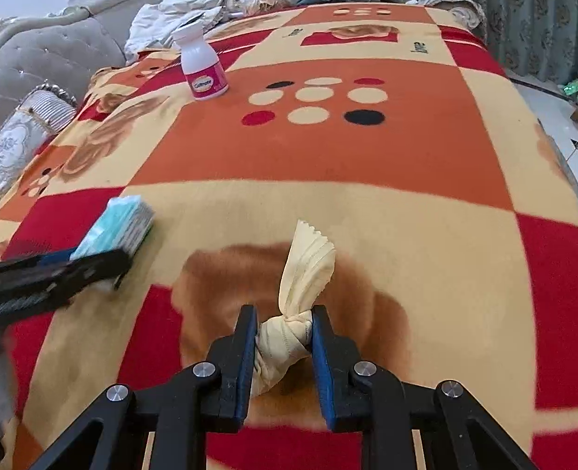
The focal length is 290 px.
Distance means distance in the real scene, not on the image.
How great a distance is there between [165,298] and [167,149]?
0.578 ft

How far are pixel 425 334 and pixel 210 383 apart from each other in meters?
0.10

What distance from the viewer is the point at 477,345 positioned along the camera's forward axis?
0.369 ft

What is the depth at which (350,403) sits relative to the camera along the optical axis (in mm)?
66

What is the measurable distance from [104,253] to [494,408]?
9.37 inches

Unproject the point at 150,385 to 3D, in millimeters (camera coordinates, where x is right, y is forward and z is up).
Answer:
(-78, 134, -86)

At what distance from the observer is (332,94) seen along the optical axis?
10.58 inches

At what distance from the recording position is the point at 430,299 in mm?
133

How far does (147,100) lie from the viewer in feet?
1.31

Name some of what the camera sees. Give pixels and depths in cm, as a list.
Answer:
- knotted yellow cloth (298, 306): 11.1 cm

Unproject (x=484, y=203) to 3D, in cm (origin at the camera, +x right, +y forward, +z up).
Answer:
(13.0, 15.8, 2.2)

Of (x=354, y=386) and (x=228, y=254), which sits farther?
(x=228, y=254)

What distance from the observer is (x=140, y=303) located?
0.17 metres

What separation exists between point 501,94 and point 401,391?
0.34m

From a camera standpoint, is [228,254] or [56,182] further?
[56,182]

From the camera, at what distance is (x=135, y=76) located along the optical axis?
725 millimetres

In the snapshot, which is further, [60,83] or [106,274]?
[60,83]

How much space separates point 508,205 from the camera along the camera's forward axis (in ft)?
0.50
